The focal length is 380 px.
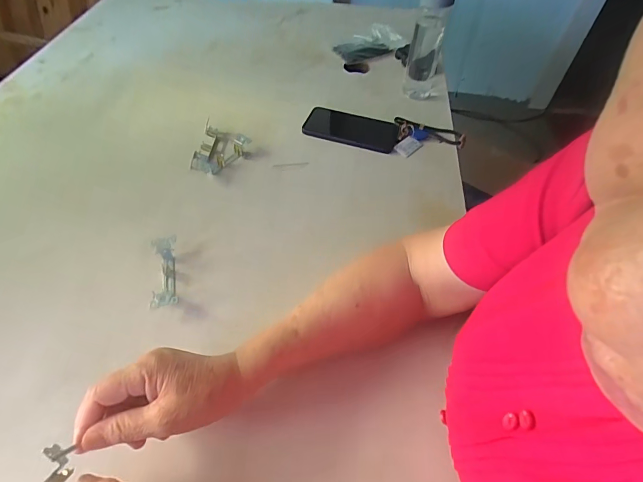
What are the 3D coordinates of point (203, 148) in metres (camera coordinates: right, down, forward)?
(-0.202, -0.159, 0.640)

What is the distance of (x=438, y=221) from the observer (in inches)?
23.01

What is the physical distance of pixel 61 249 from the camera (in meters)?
0.54

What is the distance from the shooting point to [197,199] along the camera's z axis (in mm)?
565

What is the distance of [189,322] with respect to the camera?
447 millimetres

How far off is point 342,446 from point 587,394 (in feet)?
0.80

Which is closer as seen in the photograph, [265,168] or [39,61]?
[265,168]

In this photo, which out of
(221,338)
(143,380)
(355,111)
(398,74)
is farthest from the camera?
(398,74)

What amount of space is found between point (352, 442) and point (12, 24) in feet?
7.79

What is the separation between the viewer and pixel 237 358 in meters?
0.35

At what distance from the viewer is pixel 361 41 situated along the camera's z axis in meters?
0.92

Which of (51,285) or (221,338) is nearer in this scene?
(221,338)

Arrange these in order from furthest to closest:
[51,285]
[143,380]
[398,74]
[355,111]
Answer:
1. [398,74]
2. [355,111]
3. [51,285]
4. [143,380]

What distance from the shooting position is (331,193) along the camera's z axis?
2.079ft

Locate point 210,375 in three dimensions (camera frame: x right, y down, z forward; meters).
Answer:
(-0.097, 0.117, 0.328)

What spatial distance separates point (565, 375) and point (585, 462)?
0.160ft

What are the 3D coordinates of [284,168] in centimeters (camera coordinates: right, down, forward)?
(-6.1, -12.2, 62.9)

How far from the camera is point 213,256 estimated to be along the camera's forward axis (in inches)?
20.72

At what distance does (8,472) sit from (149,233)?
29.4cm

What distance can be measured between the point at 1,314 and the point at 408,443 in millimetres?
511

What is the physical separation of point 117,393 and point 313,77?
2.424 ft

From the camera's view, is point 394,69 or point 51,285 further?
point 394,69

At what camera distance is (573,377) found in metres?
0.23
